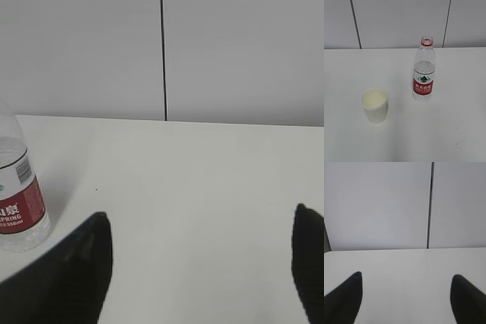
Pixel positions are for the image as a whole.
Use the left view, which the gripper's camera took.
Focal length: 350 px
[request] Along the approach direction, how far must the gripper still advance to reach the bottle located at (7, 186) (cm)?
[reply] The along-axis distance from the fingertips to the bottle located at (7, 186) works out to 22.6 cm.
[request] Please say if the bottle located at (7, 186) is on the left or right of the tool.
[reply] Relative to the gripper, the bottle located at (7, 186) is on the left.
